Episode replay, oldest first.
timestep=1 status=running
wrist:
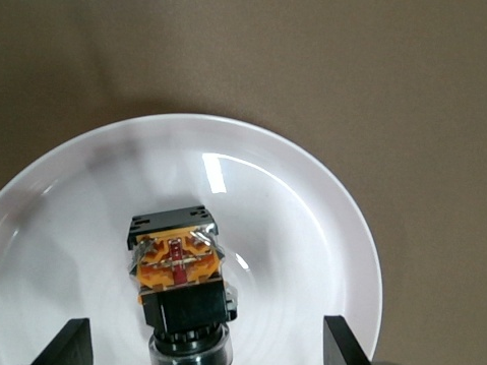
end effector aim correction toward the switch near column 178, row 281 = Left 1.0 cm, up 2.3 cm.
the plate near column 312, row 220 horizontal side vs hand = Right.
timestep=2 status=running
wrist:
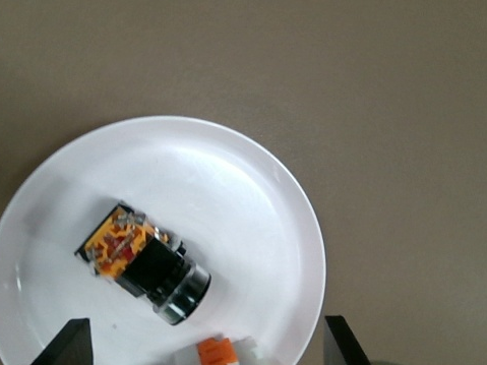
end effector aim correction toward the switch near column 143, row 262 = Left 3.4 cm, up 1.4 cm.
